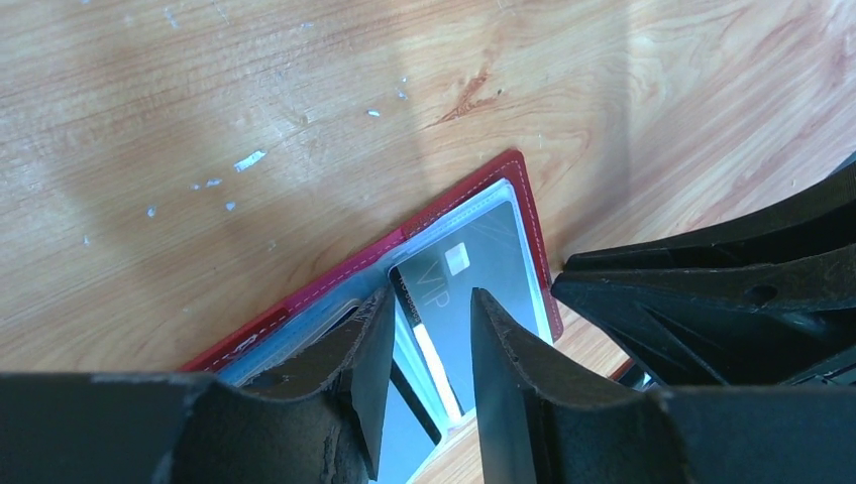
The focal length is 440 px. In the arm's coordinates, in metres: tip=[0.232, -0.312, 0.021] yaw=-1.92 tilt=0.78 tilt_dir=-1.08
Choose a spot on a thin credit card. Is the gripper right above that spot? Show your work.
Thin credit card: at (473, 259)
Spot straight below the gripper: (417, 287)
Error right in the image ≈ 0.026 m
Error up in the image ≈ 0.005 m
Image right, in the arm's axes = (cos(yaw), sin(yaw)) = (cos(-1.92), sin(-1.92)) = (-0.342, -0.940)
Image up, in the arm's axes = (-sin(yaw), cos(yaw)) = (0.940, -0.342)
Move = error right × image right + error up × image up = 0.026 × (-0.342, -0.940) + 0.005 × (0.940, -0.342) = (-0.004, -0.026) m
New position = tip + move = (0.232, -0.312) + (-0.004, -0.026) = (0.228, -0.338) m
Length of the move = √((-0.004)² + (-0.026)²) = 0.026 m
Lined up (within 0.02 m)? 0.026 ≥ 0.02, so no
